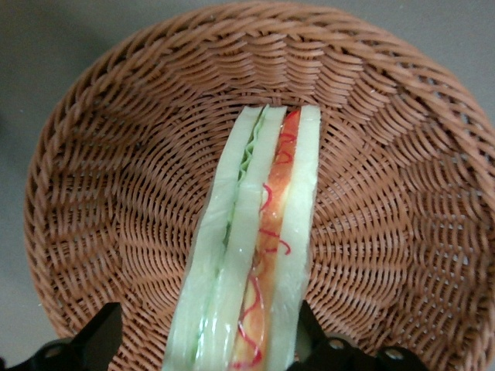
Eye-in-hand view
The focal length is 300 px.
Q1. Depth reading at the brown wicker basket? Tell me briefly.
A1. Measured from the camera, the brown wicker basket is 21.3 centimeters away.

